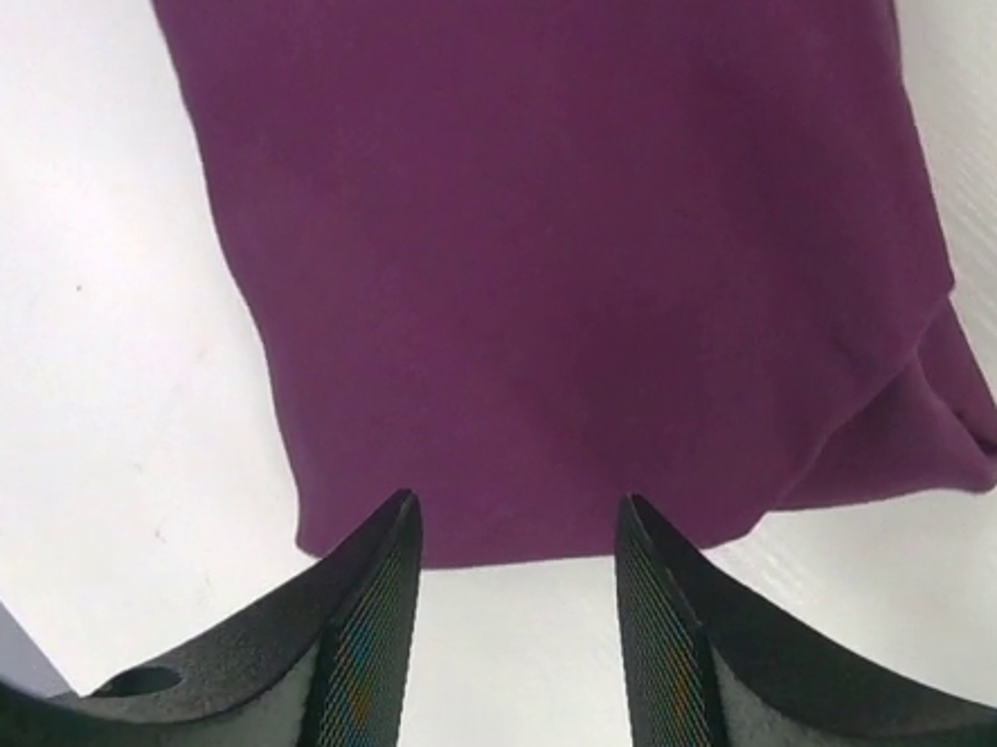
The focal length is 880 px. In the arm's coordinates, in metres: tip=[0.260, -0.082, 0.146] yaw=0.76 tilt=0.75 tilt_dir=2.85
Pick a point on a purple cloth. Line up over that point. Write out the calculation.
Purple cloth: pixel (577, 219)
Where the gripper would land: (687, 378)
Offset right in the image ≈ -0.034 m
Offset up in the image ≈ 0.044 m
Image right, in the arm's axes = (cos(yaw), sin(yaw)) = (cos(0.76), sin(0.76)) = (0.725, 0.689)
Image up, in the arm's axes = (-sin(yaw), cos(yaw)) = (-0.689, 0.725)
Move = offset right × image right + offset up × image up = -0.034 × (0.725, 0.689) + 0.044 × (-0.689, 0.725) = (-0.055, 0.008) m
Target = tip + move = (0.260, -0.082) + (-0.055, 0.008) = (0.205, -0.074) m
Length of the move = √((-0.055)² + 0.008²) = 0.056 m
Lined up before the move (within 0.02 m)? 0.056 ≥ 0.02, so no
